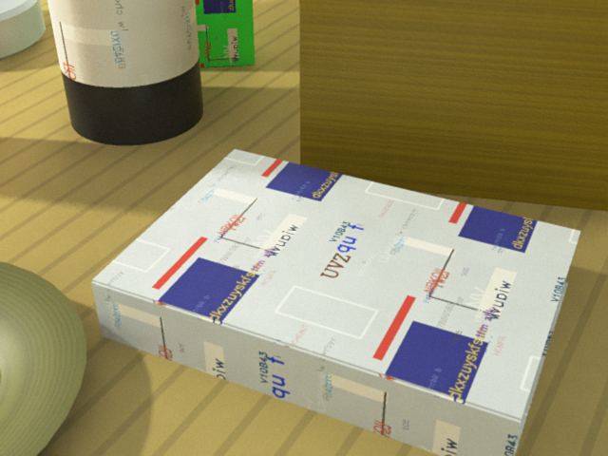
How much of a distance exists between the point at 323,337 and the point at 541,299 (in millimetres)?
93

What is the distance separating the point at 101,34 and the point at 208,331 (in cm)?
21.9

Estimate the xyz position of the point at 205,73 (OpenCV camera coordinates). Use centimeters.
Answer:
(-7.3, -11.4, 59.0)

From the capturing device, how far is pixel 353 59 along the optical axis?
1.373ft

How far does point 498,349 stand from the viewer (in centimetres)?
30.6

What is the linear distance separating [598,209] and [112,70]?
0.29m

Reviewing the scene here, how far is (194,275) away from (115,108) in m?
0.18

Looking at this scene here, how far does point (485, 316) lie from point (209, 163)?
22.1 cm

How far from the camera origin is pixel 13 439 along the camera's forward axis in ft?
0.97

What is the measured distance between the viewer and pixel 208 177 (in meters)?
0.41

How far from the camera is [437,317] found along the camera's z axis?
320mm

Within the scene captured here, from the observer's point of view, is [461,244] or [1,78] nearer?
[461,244]

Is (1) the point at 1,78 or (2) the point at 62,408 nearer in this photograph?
(2) the point at 62,408

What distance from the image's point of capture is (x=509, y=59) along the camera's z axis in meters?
0.40

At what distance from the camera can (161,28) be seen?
1.534 ft

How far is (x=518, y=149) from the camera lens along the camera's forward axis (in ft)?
1.41

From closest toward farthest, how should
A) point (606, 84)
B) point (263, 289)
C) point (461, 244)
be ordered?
point (263, 289), point (461, 244), point (606, 84)

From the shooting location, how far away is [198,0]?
0.57 meters

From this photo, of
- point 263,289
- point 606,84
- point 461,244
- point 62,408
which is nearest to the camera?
point 62,408

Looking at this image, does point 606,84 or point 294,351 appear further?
point 606,84

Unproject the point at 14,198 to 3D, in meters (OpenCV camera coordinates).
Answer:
(-0.164, -0.017, 0.452)

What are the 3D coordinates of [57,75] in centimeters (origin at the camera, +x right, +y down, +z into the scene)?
(-18.1, -11.2, 58.8)

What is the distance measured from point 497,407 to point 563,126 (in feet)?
0.62
